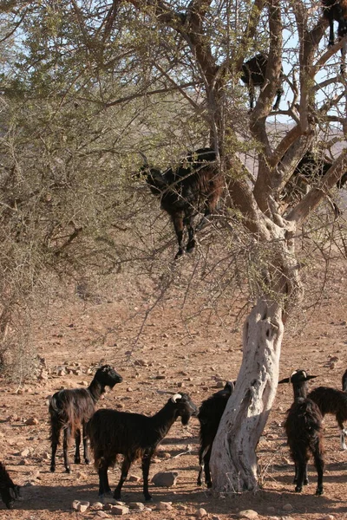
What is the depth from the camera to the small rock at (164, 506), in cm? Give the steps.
Edge pixels: (156, 505), (172, 506)
Real span across the line of sight ≈ 13.4 cm
Span in pixels = √((172 − 156)² + (506 − 505)²) = 16 px
Focal length ≈ 1390 px
Depth = focal length × real span ÷ span in pixels = 1390 × 13.4 ÷ 16 = 1164.1 cm
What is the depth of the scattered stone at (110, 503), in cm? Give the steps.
Edge pixels: (101, 502), (117, 502)
Real span across the line of sight ≈ 13.4 cm
Span in pixels = 117 − 101 = 16 px
Depth = focal length × real span ÷ span in pixels = 1390 × 13.4 ÷ 16 = 1164.1 cm
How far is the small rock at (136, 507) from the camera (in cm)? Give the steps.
Edge pixels: (128, 506), (145, 507)
Real span across the line of sight ≈ 14.4 cm
Span in pixels = √((145 − 128)² + (507 − 506)²) = 17 px
Depth = focal length × real span ÷ span in pixels = 1390 × 14.4 ÷ 17 = 1177.4 cm
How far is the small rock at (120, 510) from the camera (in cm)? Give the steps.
Edge pixels: (110, 510), (129, 510)
Real span across the line of sight ≈ 15.4 cm
Span in pixels = 129 − 110 = 19 px
Depth = focal length × real span ÷ span in pixels = 1390 × 15.4 ÷ 19 = 1126.6 cm
